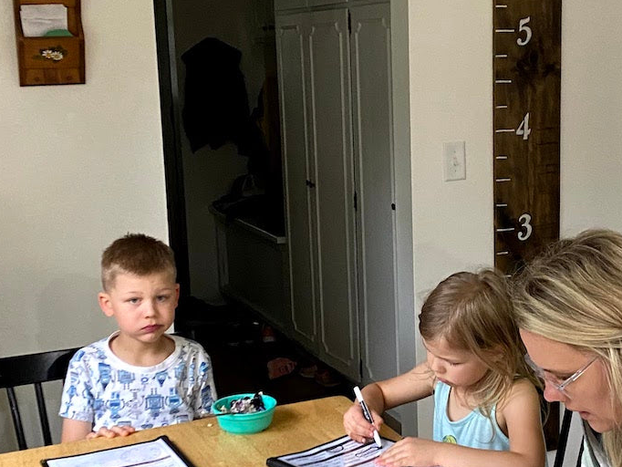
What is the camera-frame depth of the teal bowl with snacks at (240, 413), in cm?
216.0
